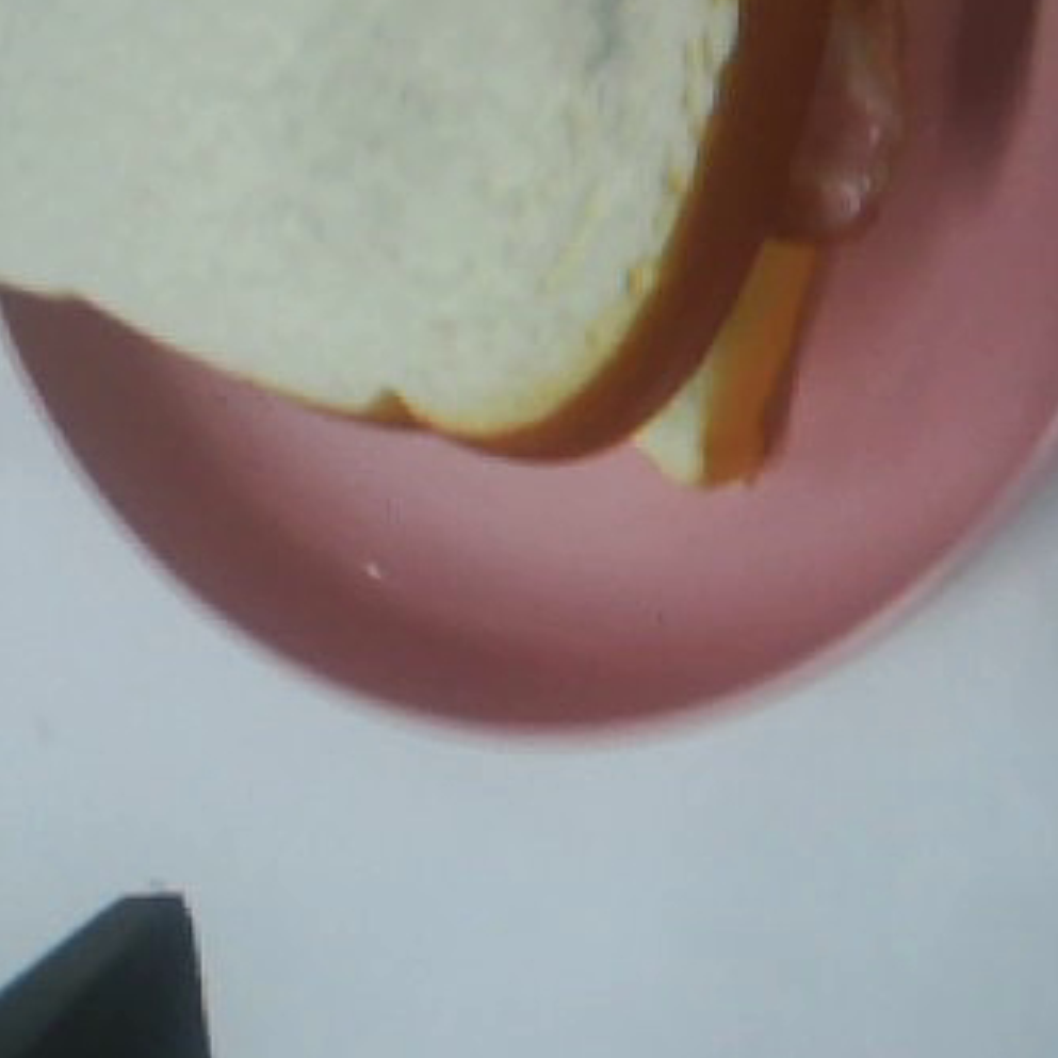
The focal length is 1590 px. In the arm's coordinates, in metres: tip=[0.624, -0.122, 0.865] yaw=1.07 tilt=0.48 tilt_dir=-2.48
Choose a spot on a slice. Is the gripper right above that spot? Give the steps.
Slice: pixel (410, 139)
Spot straight below the gripper: (1019, 647)
Error right in the picture ≈ -0.063 m
Error up in the picture ≈ 0.068 m
Picture right, in the arm's axes = (cos(yaw), sin(yaw)) = (cos(1.07), sin(1.07)) = (0.480, 0.877)
Picture up, in the arm's axes = (-sin(yaw), cos(yaw)) = (-0.877, 0.480)
Move = error right × picture right + error up × picture up = -0.063 × (0.480, 0.877) + 0.068 × (-0.877, 0.480) = (-0.090, -0.023) m
Target = tip + move = (0.624, -0.122) + (-0.090, -0.023) = (0.534, -0.145) m
Distance to move = √((-0.090)² + (-0.023)²) = 0.093 m
Lined up (within 0.02 m)? 0.093 ≥ 0.02, so no
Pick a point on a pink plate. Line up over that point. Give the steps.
Pink plate: pixel (458, 586)
Spot straight below the gripper: (1019, 647)
Error right in the picture ≈ -0.091 m
Error up in the picture ≈ 0.002 m
Picture right, in the arm's axes = (cos(yaw), sin(yaw)) = (cos(1.07), sin(1.07)) = (0.480, 0.877)
Picture up, in the arm's axes = (-sin(yaw), cos(yaw)) = (-0.877, 0.480)
Move = error right × picture right + error up × picture up = -0.091 × (0.480, 0.877) + 0.002 × (-0.877, 0.480) = (-0.045, -0.079) m
Target = tip + move = (0.624, -0.122) + (-0.045, -0.079) = (0.579, -0.201) m
Distance to move = √((-0.045)² + (-0.079)²) = 0.091 m
Lined up to begin with (within 0.02 m)? 0.091 ≥ 0.02, so no
